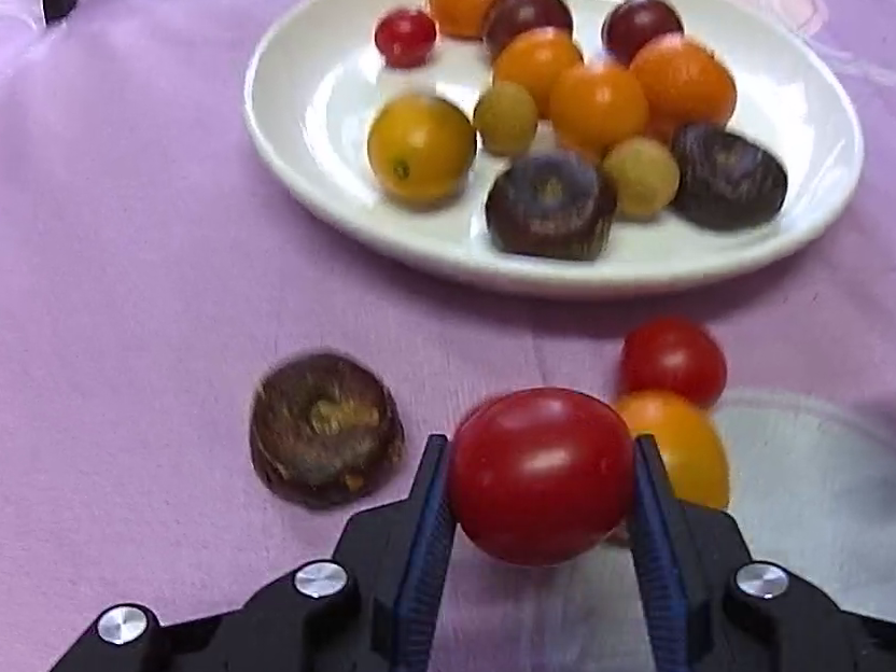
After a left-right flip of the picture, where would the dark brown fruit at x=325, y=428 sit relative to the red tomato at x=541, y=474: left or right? right
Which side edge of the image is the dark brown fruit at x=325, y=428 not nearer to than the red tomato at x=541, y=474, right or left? right
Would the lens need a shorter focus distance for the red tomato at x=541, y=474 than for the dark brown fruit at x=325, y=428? yes
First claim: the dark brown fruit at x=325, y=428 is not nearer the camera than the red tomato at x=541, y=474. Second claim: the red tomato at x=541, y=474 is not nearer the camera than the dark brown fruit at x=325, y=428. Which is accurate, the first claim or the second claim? the first claim
